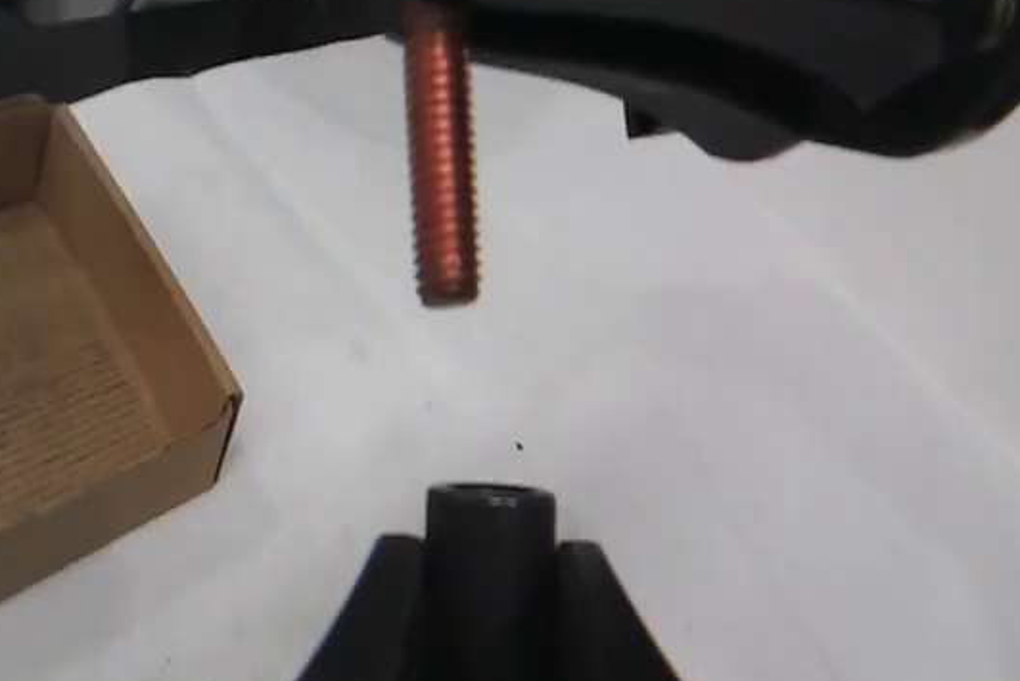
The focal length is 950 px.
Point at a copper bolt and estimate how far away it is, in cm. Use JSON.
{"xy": [438, 158], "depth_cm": 10.8}
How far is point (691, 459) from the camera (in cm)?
42.9
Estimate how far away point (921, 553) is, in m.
0.44
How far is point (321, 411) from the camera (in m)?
0.37
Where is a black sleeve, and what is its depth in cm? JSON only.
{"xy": [489, 518], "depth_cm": 11.3}
